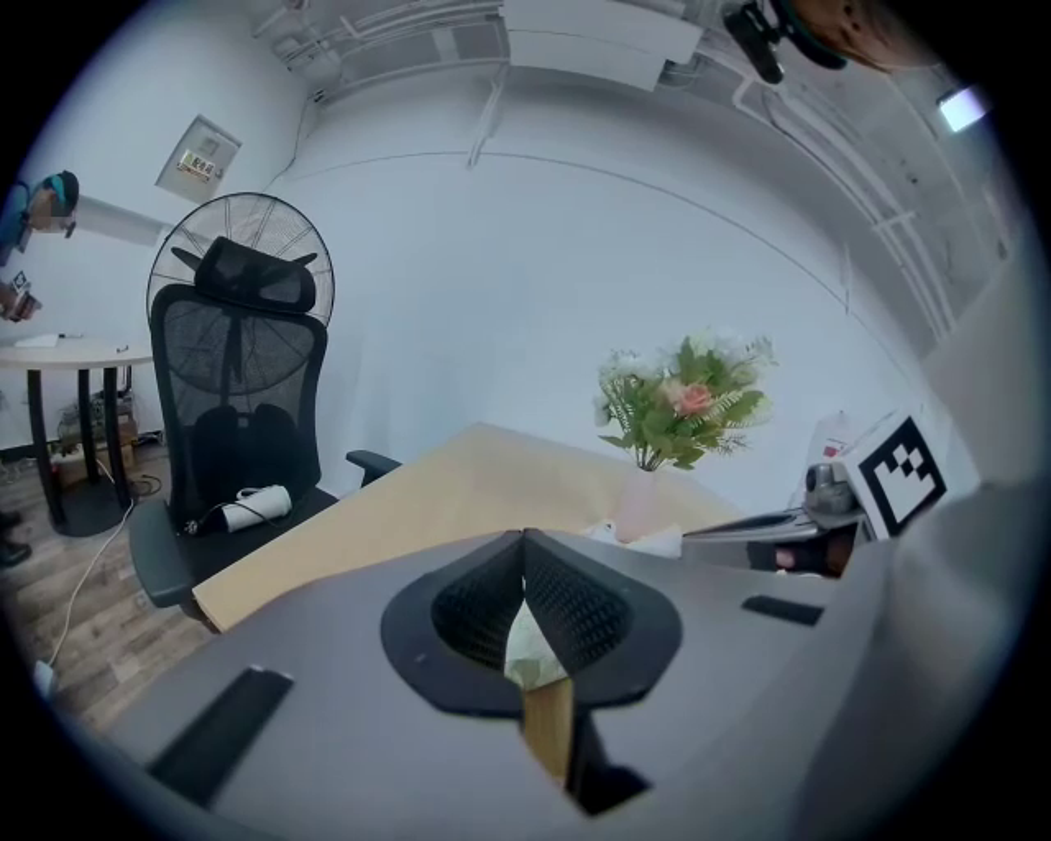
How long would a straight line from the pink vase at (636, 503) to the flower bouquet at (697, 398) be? 18.5 cm.
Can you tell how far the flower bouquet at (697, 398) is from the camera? 27.1 cm.
